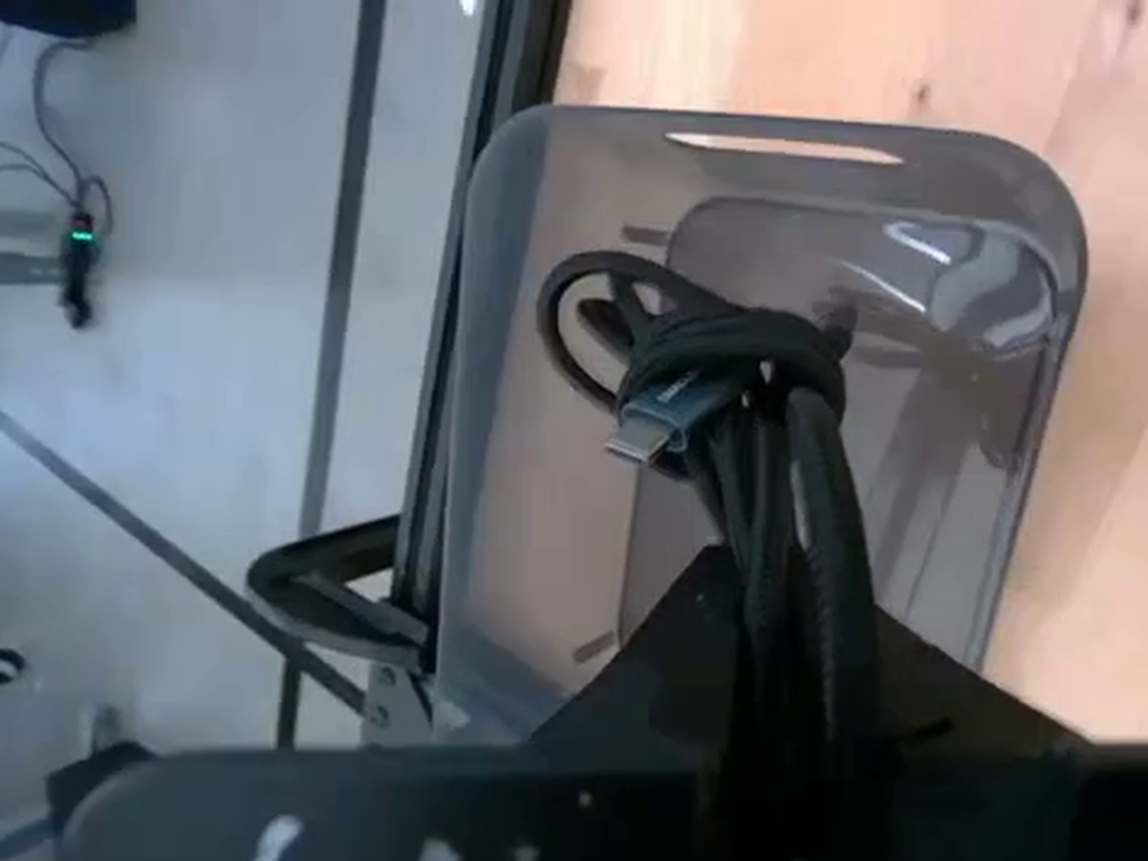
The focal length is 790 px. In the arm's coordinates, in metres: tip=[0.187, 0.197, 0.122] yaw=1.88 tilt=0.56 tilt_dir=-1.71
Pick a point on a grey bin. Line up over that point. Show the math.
Grey bin: at (907, 223)
Going straight down, the gripper lands at: (962, 464)
Gap right in the picture ≈ -0.016 m
Gap up in the picture ≈ 0.068 m
Picture right, in the arm's axes = (cos(yaw), sin(yaw)) = (cos(1.88), sin(1.88)) = (-0.304, 0.953)
Picture up, in the arm's axes = (-sin(yaw), cos(yaw)) = (-0.953, -0.304)
Move = gap right × picture right + gap up × picture up = -0.016 × (-0.304, 0.953) + 0.068 × (-0.953, -0.304) = (-0.060, -0.036) m
Goal = tip + move = (0.187, 0.197) + (-0.060, -0.036) = (0.127, 0.161) m
Length of the move = √((-0.060)² + (-0.036)²) = 0.070 m
Already lined up (within 0.02 m)? 0.070 ≥ 0.02, so no
